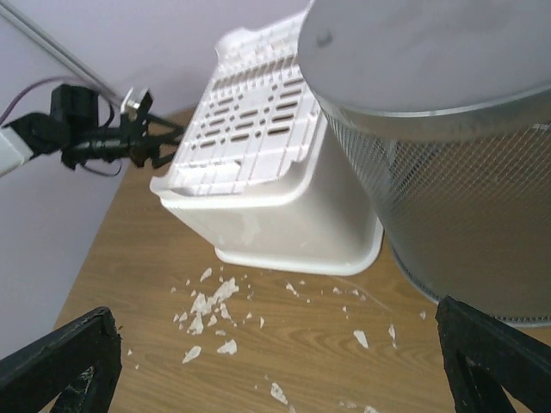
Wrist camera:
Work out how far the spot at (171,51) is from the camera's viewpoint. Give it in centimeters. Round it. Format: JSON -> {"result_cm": 75}
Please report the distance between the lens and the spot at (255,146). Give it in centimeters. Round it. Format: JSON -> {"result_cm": 38}
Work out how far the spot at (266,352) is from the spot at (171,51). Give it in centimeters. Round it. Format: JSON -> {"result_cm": 66}
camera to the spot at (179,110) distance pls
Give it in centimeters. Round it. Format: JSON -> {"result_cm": 90}
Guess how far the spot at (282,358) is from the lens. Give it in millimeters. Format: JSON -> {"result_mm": 402}
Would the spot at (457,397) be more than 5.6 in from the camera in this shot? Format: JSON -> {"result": false}
